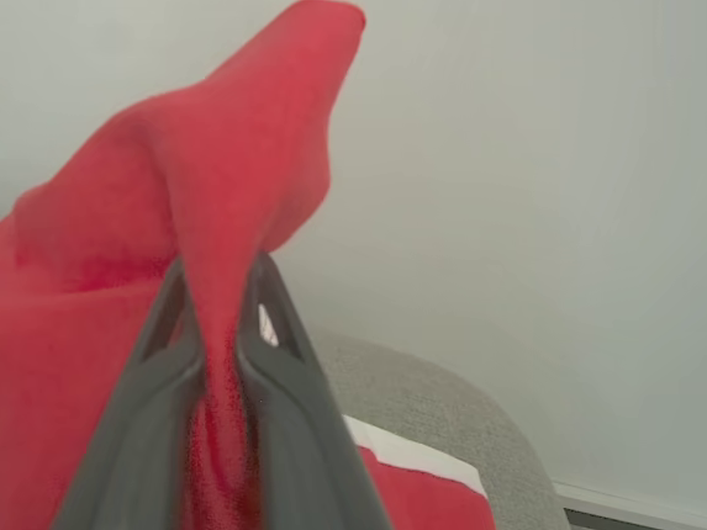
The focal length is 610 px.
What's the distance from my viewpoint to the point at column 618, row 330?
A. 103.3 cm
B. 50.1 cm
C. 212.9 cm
B.

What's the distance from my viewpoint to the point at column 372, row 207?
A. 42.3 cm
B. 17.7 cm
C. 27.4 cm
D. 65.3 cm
A.

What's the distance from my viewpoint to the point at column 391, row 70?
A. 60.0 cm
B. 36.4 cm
B.

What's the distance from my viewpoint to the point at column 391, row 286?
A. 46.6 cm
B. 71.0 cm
A.

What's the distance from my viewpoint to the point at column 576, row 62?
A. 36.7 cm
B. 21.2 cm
A.

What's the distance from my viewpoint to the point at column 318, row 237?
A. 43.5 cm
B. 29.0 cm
A.

